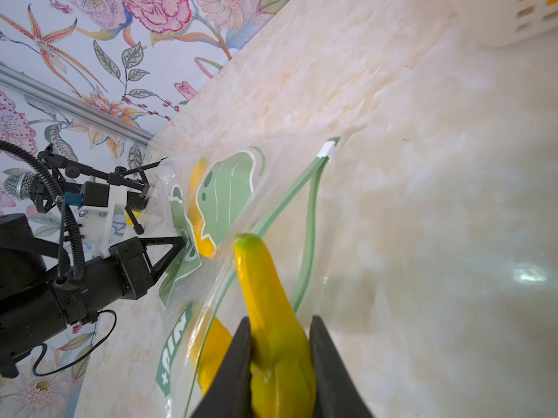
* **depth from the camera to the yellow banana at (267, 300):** 86 millimetres
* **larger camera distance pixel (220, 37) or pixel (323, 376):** Pixel (220, 37)
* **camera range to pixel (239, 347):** 79 millimetres
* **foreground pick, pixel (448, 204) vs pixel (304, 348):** Pixel (304, 348)
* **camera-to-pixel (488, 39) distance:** 154 millimetres
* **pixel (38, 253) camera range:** 224 millimetres
